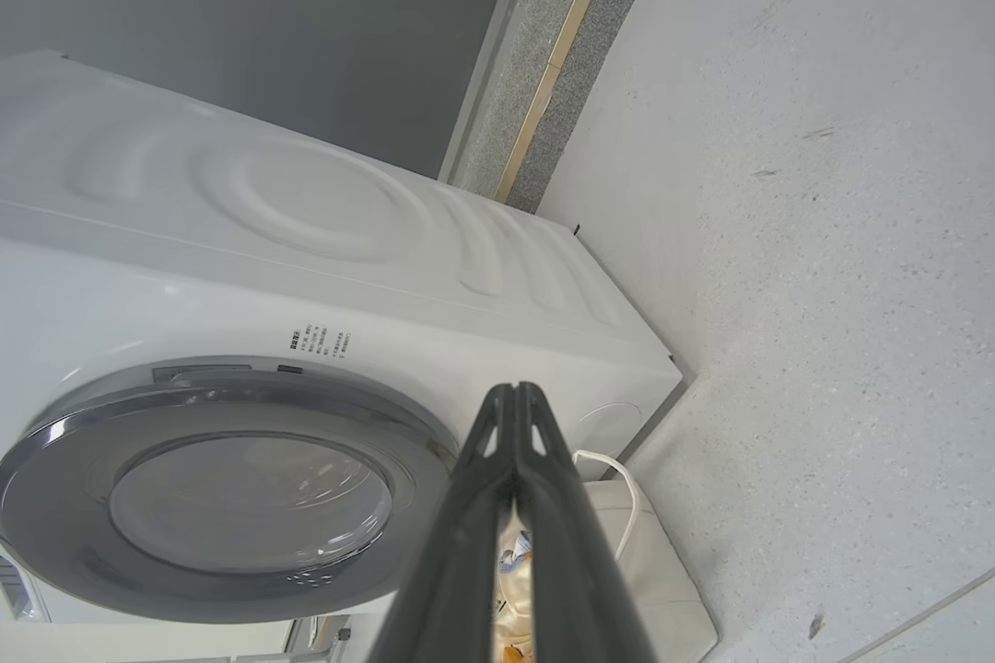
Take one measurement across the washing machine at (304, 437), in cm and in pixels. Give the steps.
True size ≈ 64.5 cm
Opposite edges: (304, 136), (304, 615)
Apparent size = 615 - 136 = 479 px
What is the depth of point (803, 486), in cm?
44.9
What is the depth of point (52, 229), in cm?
31.4
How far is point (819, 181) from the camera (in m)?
0.50
